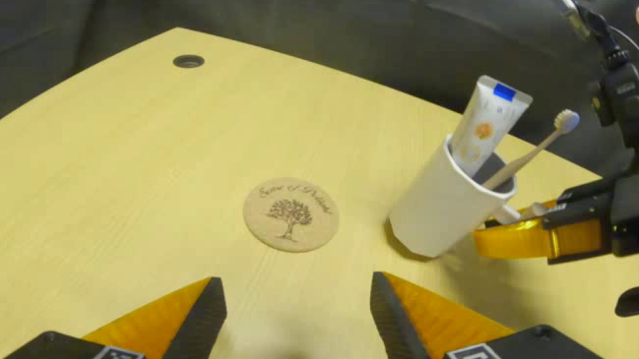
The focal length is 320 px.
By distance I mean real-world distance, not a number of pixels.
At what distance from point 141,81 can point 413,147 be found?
437 mm

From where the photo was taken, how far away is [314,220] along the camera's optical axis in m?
0.301

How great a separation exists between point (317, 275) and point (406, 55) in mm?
618

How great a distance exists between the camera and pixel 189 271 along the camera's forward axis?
0.231 meters

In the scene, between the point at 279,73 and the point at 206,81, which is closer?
the point at 206,81

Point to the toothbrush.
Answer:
(535,152)

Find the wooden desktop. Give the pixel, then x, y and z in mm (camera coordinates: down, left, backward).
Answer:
(62, 177), at (8, 268, -248)

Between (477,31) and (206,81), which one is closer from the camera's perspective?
(206,81)

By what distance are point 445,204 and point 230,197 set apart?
0.654 ft

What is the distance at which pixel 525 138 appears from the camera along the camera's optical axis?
0.703 meters

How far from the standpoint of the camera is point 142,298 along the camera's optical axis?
200 mm

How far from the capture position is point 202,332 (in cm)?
11.0

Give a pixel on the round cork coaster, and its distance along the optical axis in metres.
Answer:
(290, 213), 0.298 metres

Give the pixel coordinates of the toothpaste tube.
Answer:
[490, 122]

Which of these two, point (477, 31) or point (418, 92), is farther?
point (418, 92)

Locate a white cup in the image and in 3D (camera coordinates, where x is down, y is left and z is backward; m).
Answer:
(441,207), at (0.029, -0.105, -0.255)

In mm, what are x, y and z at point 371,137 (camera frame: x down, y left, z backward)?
(-68, -76, -442)

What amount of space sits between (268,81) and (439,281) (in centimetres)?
42.6

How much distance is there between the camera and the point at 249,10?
0.679 m

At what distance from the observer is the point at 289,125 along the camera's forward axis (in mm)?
413

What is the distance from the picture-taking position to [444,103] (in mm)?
707

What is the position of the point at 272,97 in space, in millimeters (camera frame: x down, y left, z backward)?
(-141, 72, -458)
